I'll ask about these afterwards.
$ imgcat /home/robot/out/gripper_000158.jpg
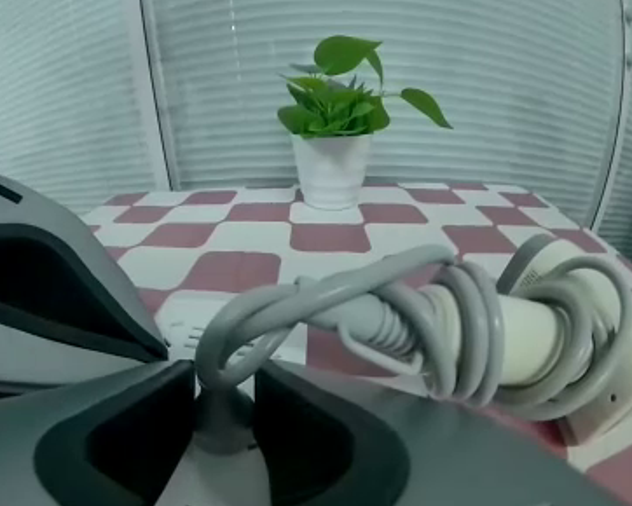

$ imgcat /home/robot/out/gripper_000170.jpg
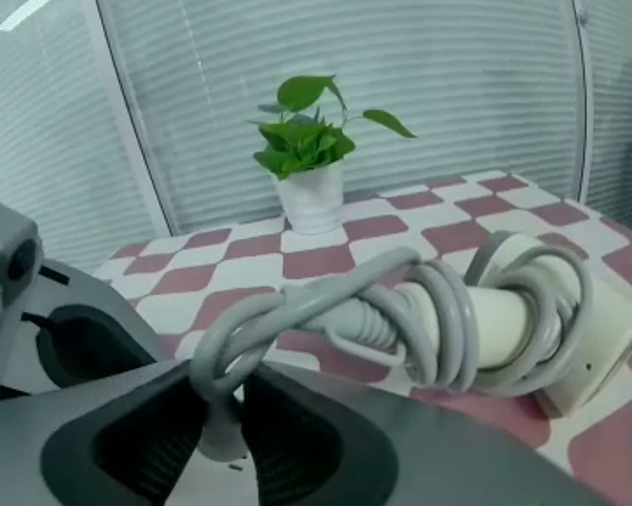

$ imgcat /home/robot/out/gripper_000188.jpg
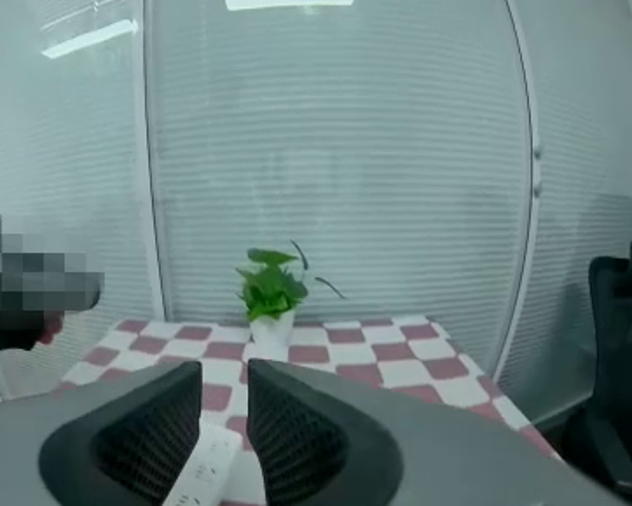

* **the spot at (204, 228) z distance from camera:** 63.5 centimetres
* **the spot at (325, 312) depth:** 73.4 centimetres
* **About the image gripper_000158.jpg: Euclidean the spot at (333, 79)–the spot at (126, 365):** 38.7 centimetres
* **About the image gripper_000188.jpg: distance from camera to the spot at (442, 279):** 76.4 centimetres
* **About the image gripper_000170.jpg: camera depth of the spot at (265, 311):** 9.0 centimetres
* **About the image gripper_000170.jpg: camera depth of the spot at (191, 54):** 37.6 centimetres
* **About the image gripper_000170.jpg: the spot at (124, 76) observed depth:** 35.9 centimetres
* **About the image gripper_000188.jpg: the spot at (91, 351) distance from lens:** 43.7 centimetres
